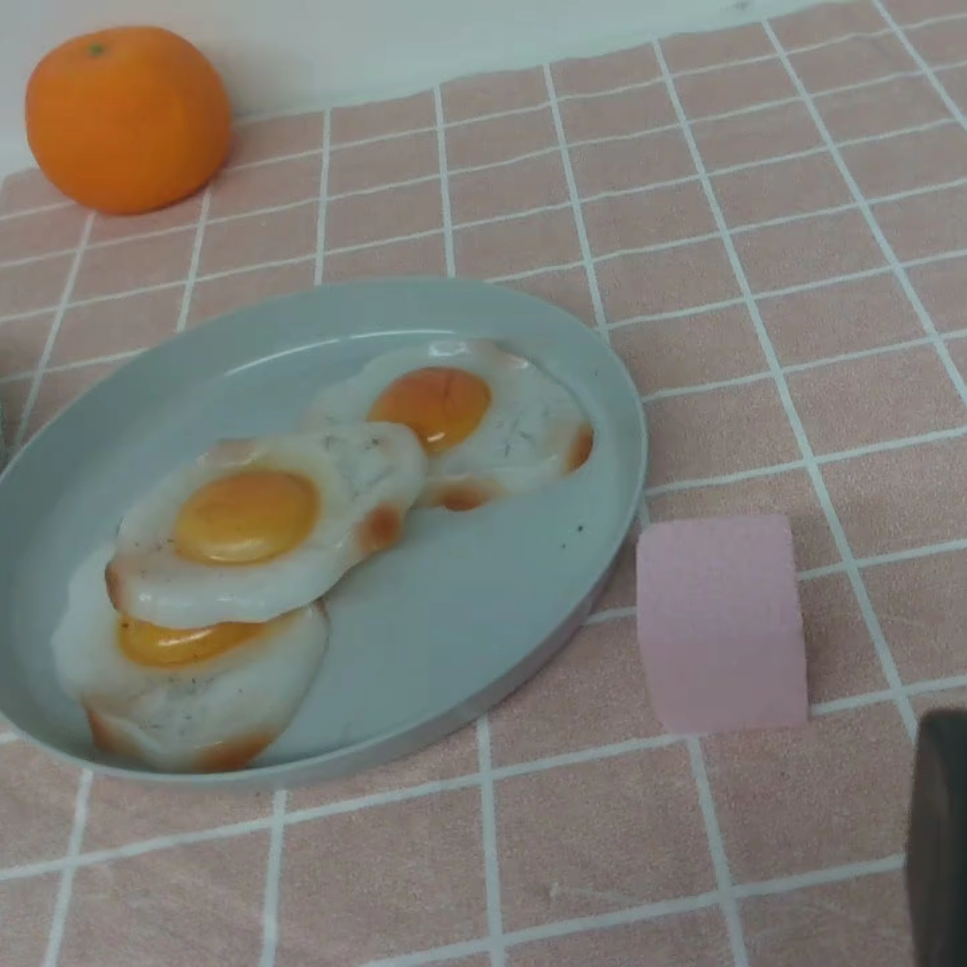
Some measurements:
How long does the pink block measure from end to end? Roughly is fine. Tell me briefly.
It comes to about 5cm.

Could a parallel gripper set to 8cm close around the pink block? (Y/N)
Y.

